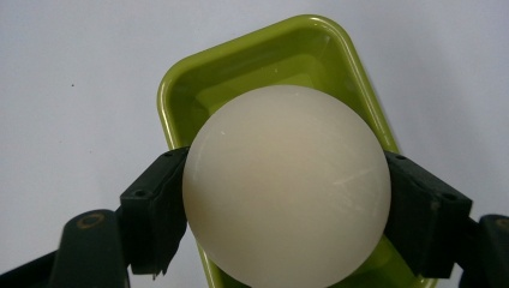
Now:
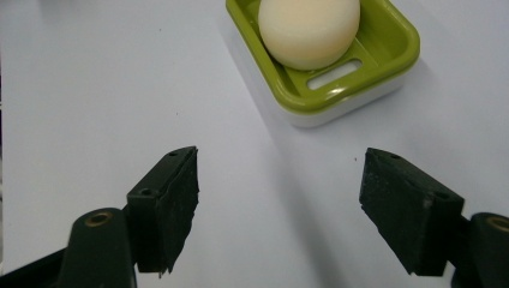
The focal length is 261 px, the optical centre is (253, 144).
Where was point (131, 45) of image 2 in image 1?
[32, 105]
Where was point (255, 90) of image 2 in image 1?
hidden
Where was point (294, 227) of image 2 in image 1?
out of view
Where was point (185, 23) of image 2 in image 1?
[111, 84]
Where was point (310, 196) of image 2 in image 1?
out of view
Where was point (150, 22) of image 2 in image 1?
[61, 68]
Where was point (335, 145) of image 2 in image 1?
out of view
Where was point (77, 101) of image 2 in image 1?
out of view
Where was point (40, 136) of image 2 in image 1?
out of view
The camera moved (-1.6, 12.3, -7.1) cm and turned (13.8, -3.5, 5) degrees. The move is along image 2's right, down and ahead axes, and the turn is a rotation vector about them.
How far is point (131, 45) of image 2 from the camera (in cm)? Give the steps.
Same point in image 1: (32, 105)
Lens distortion: small
With the camera's turn undone = (32, 105) rotated by (-13.8, 3.5, -5) degrees = (58, 186)
Disparity in y = 186 - 45 = 141 px
Pixels from centre = 186 - 144 = 42 px
Depth = (focal length * move down - pixels from centre * move ahead) / disparity = (261 * 12.3 - 42 * (-7.1)) / 141 = (3210.3 - (-298.2)) / 141 = 3508.5 / 141 = 24.9 cm
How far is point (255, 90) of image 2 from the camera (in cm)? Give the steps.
Same point in image 1: hidden, so can't triangulate
Depth by eye: about 20.1 cm
